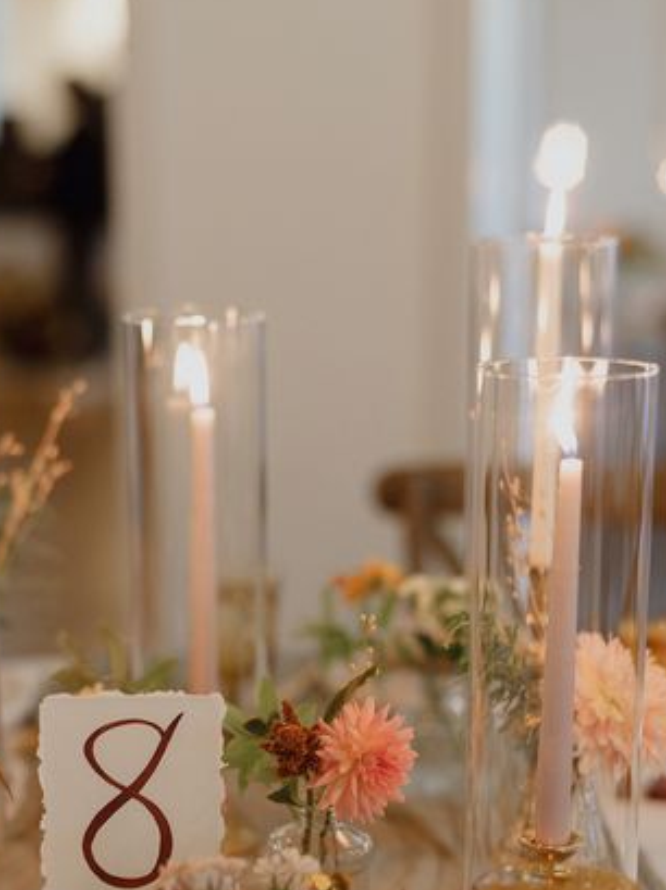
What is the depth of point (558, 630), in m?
1.132
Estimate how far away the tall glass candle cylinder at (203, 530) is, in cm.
152.7
